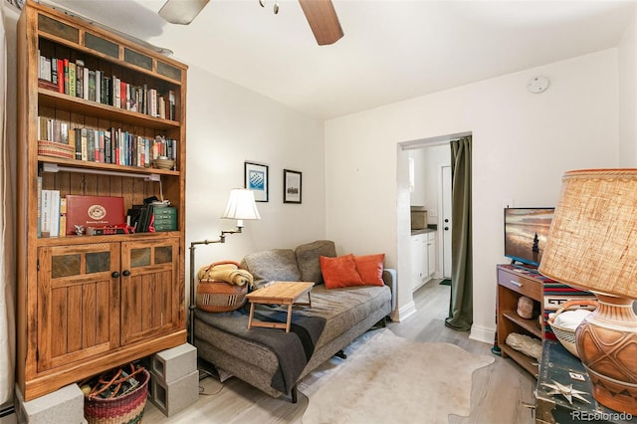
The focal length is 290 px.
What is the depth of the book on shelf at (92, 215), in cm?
185.0
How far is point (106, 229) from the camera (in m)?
1.817
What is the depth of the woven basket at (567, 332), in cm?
147.2
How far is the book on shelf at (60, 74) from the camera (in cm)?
164.8
